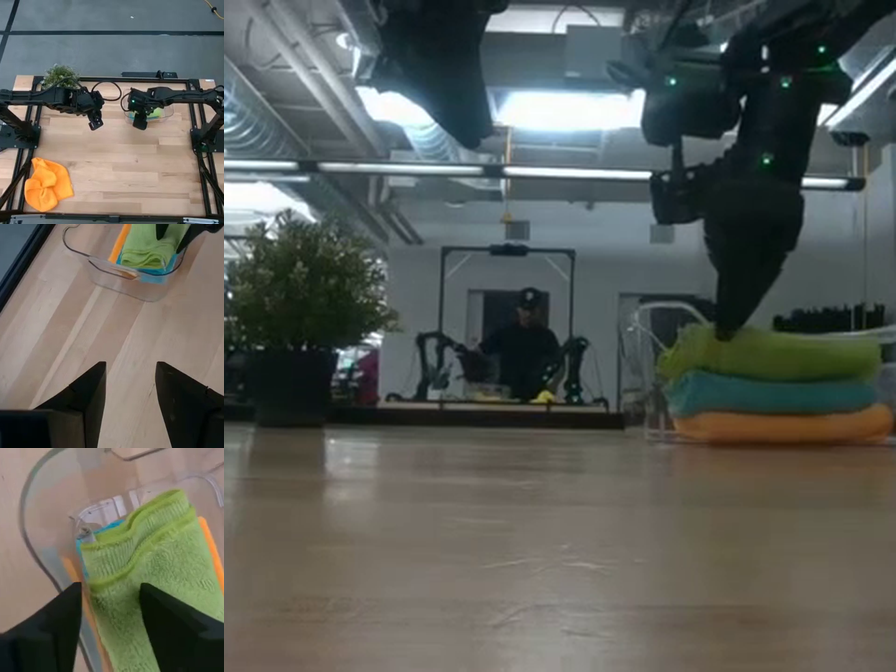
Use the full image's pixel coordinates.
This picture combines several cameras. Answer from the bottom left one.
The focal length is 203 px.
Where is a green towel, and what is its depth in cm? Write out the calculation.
Position in the image: (164, 566)
Opposite edges: (92, 610), (212, 561)
Apparent size = √((212 − 92)² + (610 − 561)²) = 130 px
True size ≈ 7.7 cm
Depth = focal length × true size ÷ apparent size = 203 × 7.7 ÷ 130 = 12.0 cm
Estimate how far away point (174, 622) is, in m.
0.071
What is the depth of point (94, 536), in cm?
11.1
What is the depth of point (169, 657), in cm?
7.6
